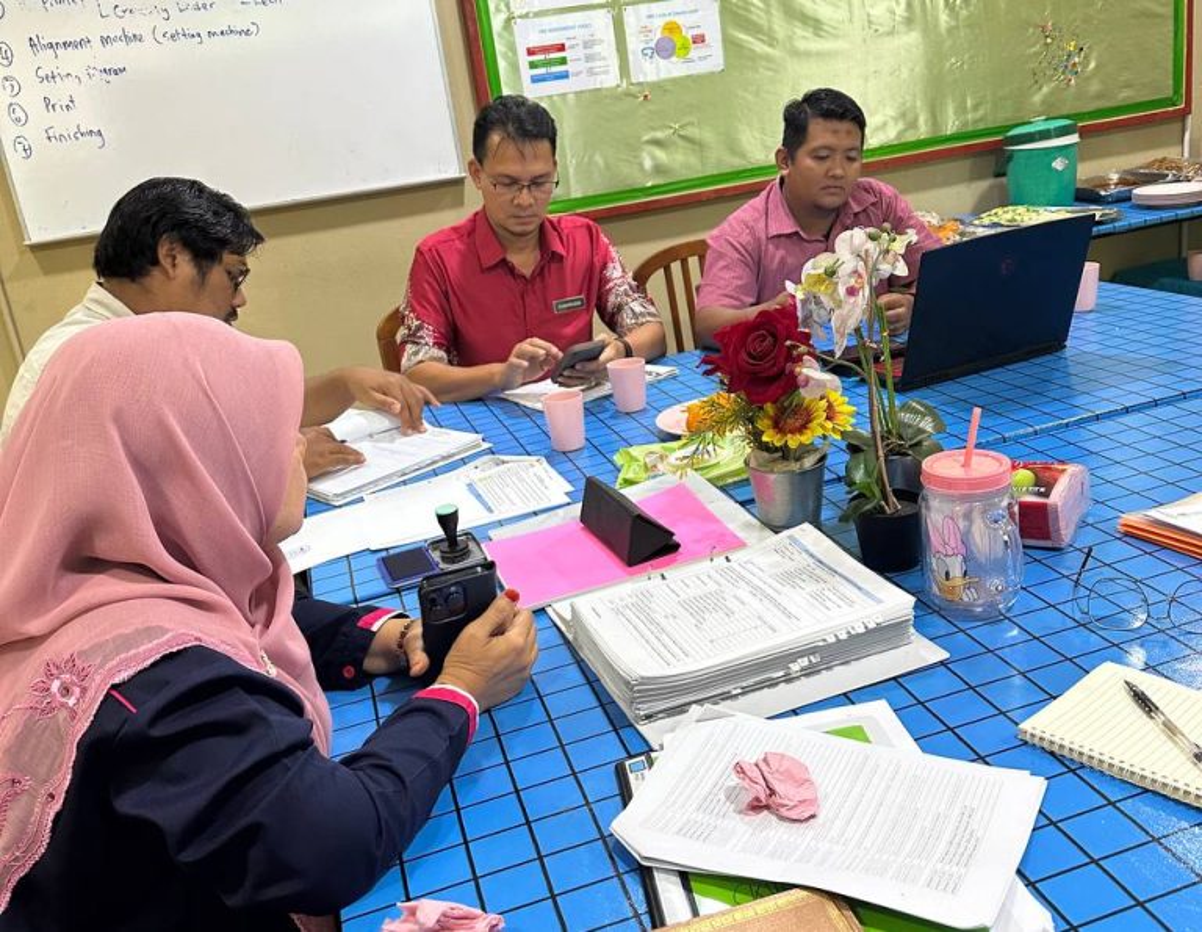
What distance separates the laptop from the camera? Tell me briefly.
Answer:
Close to 194 cm.
Sanity check: how long is the laptop really? Tell me briefly.
Answer:
Maybe 30 cm.
From the camera, how far is the pink folder? Tell me briefly.
Answer:
Looks like 159 cm.
Q: distance between the papers in binder at pixel (x=739, y=625) and the laptop at pixel (x=994, y=301)? Tell me briefly.
Answer:
approx 76 cm
Need to know how long the papers in binder at pixel (x=739, y=625) is before moving on. Tell me briefly.
Answer:
Maybe 29 cm.
